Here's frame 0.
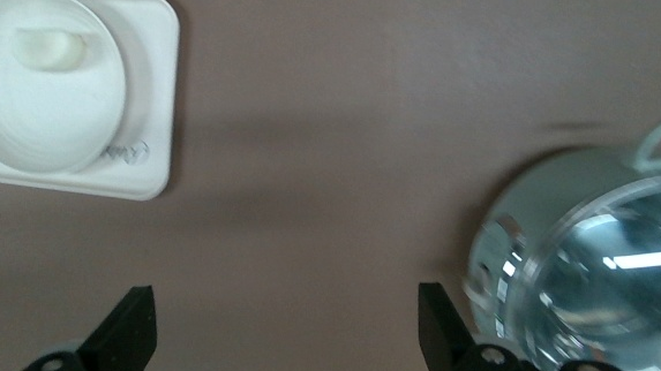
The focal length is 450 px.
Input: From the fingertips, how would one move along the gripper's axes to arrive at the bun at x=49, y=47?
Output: left 26.8 centimetres, up 11.0 centimetres, forward 32.0 centimetres
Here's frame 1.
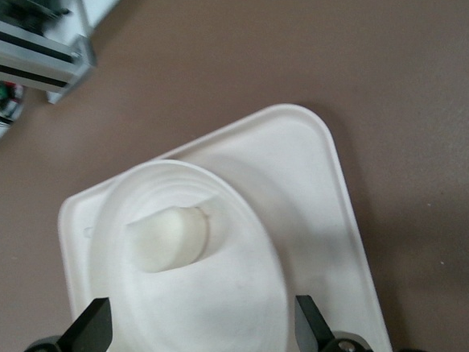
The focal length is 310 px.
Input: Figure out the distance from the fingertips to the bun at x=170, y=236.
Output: ~8.7 centimetres
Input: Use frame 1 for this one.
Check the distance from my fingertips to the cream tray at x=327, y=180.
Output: ~10.7 centimetres
